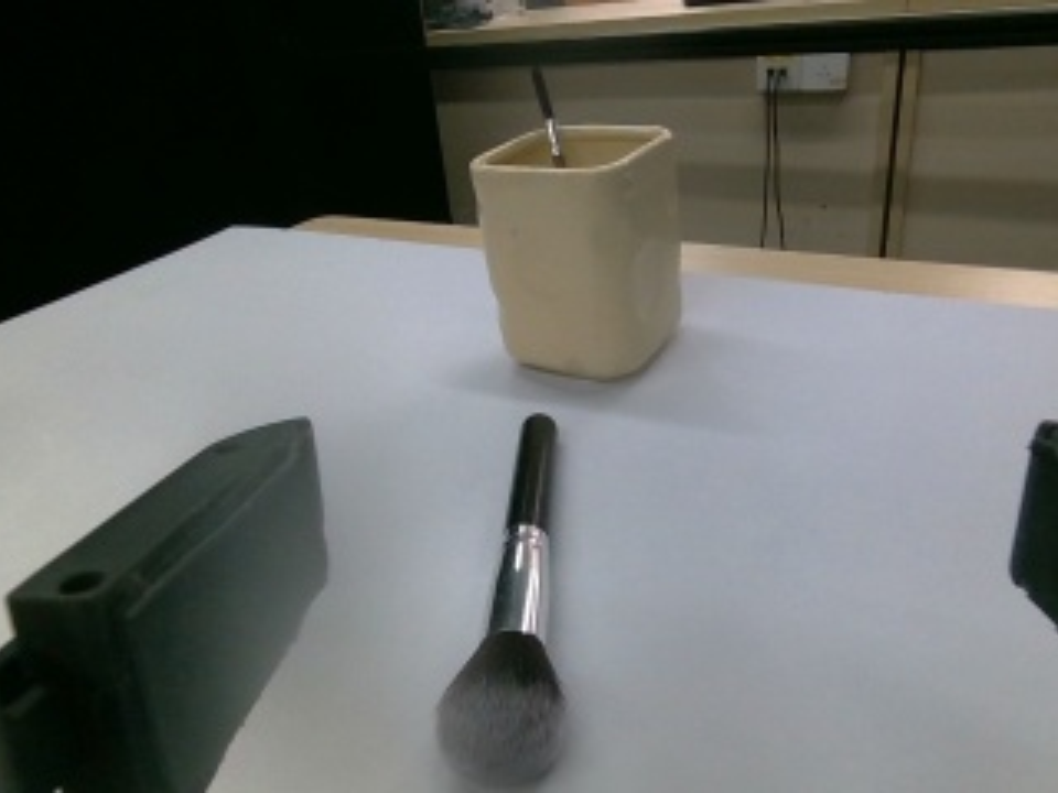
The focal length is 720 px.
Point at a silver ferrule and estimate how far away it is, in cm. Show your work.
Position in the image: (520, 583)
Edges: (496, 577), (548, 585)
Size in pixels = sqrt((548 - 496)^2 + (585 - 577)^2) = 53 px
Physical size ≈ 1.7 cm
Distance = focal length * physical size / size in pixels = 720 * 1.7 / 53 = 23.1 cm
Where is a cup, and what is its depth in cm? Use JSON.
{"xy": [580, 223], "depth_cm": 31.4}
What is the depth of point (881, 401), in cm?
32.6
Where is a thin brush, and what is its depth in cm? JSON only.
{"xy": [540, 87], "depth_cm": 37.9}
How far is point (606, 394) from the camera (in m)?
0.354
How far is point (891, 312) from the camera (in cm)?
39.6
